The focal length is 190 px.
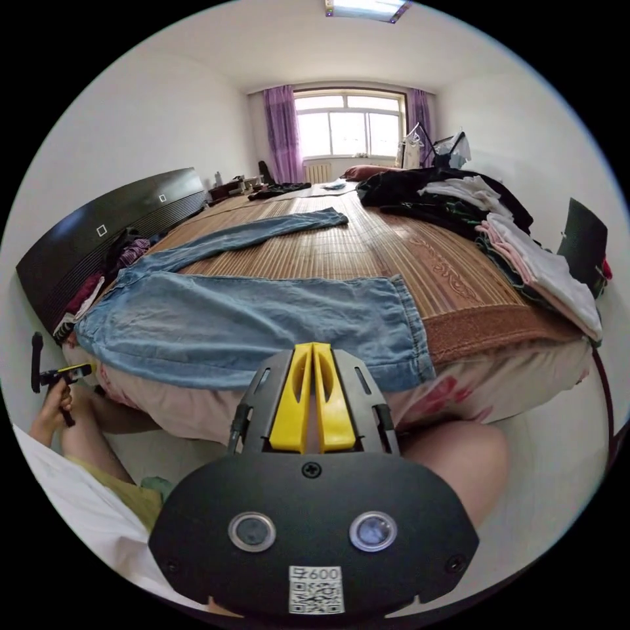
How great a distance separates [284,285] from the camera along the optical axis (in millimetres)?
368

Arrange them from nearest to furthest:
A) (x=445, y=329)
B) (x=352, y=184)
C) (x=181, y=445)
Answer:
(x=445, y=329) < (x=181, y=445) < (x=352, y=184)

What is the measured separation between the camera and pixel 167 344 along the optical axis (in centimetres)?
29.0

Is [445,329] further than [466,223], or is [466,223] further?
[466,223]

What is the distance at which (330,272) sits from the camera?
0.391 metres

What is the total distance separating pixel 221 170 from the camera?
2.306m

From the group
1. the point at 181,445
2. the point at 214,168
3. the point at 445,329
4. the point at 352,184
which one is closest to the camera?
the point at 445,329

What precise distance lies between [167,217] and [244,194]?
3.574ft

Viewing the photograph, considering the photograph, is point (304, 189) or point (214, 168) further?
point (214, 168)

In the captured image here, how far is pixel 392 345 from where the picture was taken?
0.749ft

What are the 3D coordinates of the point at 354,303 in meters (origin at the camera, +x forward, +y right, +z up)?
(0.302, 0.070, 0.034)

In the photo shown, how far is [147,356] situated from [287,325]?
291 millimetres

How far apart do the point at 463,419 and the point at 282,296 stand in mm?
397

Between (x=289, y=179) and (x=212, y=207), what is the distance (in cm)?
297.1

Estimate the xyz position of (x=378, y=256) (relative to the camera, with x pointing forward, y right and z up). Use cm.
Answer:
(40.5, 15.7, 15.9)

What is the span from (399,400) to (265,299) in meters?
0.280

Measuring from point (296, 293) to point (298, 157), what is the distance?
4951mm

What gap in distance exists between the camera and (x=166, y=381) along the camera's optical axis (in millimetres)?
249

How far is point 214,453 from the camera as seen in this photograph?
2.299ft

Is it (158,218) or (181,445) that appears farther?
(158,218)

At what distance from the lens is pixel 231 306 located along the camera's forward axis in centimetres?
33.8

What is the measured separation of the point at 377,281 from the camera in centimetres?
32.3

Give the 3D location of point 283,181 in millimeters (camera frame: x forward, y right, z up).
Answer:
(3720, -676, 3453)
